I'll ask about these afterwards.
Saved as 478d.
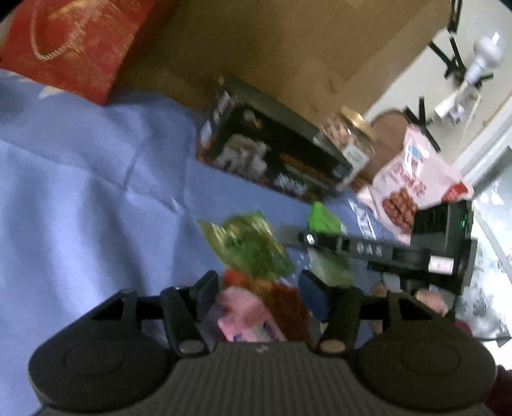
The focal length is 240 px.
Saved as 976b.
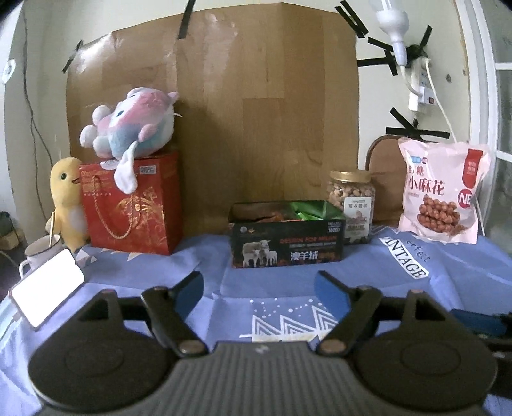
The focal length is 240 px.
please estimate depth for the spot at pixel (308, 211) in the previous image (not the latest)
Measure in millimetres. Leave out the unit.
330
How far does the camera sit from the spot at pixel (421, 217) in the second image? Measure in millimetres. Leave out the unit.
460
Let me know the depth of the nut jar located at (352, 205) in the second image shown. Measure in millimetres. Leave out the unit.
449
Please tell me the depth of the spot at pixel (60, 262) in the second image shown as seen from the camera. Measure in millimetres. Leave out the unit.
302
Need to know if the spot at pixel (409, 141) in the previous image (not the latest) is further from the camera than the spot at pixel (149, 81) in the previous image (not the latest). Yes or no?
yes
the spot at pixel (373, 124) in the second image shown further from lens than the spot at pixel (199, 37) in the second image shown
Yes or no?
yes
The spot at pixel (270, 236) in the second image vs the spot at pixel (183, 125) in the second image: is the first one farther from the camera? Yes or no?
no
